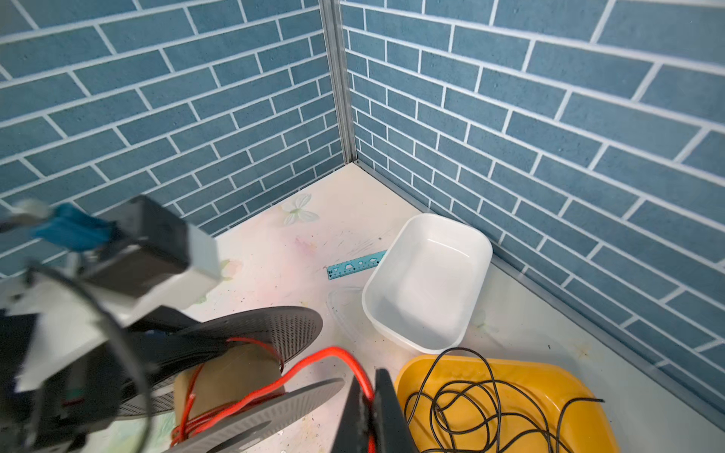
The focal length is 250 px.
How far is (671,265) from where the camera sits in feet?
1.044

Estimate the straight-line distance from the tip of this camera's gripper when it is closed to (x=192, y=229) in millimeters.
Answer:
111

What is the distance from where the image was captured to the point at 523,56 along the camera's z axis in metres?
0.335

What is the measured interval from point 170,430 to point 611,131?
0.695 m

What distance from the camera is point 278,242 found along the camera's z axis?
58.3cm

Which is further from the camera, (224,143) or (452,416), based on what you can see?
(224,143)

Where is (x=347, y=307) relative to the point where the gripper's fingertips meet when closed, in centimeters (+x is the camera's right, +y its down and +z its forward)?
(-3.7, 7.1, 37.8)

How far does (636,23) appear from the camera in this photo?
9.79 inches

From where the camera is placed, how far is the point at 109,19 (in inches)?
15.00

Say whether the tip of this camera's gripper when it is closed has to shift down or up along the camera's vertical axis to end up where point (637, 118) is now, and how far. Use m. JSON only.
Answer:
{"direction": "up", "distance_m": 0.173}

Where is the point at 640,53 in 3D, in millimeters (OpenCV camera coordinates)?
(272, -173, 256)

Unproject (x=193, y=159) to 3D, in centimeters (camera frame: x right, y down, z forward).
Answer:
(-37.6, -15.5, 54.6)

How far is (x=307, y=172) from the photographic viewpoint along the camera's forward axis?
29.83 inches

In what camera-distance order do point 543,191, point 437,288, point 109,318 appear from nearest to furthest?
point 109,318 → point 543,191 → point 437,288

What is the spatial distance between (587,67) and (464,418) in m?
0.436

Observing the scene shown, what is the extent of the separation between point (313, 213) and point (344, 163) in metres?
0.258

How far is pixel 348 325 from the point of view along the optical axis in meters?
0.450

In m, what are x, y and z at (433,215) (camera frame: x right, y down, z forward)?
(0.129, -0.039, 0.510)

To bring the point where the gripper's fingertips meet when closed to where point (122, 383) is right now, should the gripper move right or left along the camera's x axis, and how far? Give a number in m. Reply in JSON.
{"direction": "left", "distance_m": 0.130}

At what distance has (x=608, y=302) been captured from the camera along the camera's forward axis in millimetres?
404

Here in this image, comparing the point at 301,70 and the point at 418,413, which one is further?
the point at 301,70

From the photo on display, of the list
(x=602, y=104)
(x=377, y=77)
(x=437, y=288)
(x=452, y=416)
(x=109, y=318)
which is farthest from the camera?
(x=377, y=77)

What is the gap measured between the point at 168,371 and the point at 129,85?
48.3 centimetres

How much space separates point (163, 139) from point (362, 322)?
1.653 ft

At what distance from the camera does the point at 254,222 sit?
631 millimetres

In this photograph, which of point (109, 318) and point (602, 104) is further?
point (602, 104)

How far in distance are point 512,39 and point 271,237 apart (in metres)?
0.547
